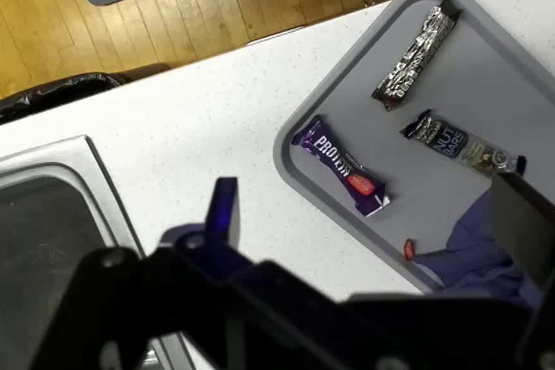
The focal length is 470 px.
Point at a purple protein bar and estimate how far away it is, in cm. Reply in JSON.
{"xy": [343, 165], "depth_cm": 56.9}
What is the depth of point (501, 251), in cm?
58.1
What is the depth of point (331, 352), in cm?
7.1
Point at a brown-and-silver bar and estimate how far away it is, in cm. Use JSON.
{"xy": [418, 57], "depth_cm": 52.8}
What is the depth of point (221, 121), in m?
0.592
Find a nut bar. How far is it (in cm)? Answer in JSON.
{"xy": [465, 142], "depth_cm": 56.5}
